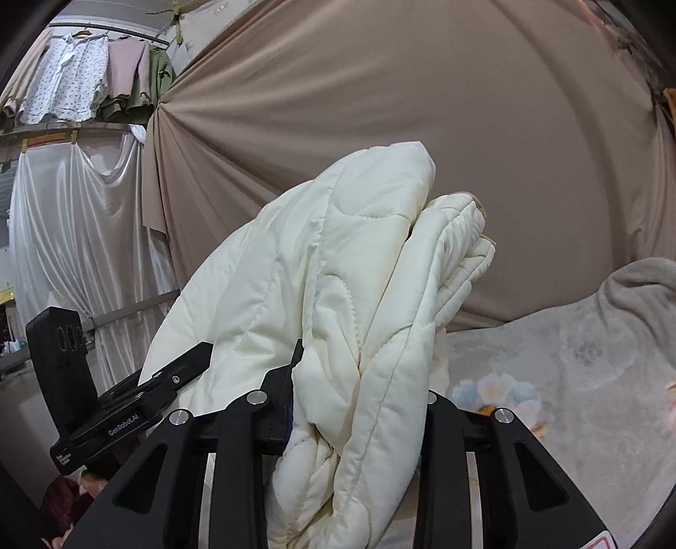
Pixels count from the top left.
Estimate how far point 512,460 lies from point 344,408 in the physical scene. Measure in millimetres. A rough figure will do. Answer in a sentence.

It comes to 55 mm.

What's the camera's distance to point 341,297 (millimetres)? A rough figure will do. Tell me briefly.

Looks like 91 mm.

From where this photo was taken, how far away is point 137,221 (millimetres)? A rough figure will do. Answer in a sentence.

That's 757 mm.

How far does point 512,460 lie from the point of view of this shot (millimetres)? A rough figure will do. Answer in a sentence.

That's 46 mm.

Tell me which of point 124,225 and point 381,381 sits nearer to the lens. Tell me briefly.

Point 381,381, I think.

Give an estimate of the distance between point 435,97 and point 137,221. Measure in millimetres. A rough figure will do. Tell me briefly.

Approximately 1024 mm.

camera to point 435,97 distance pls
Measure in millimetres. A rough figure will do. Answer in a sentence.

It's about 380 mm away.

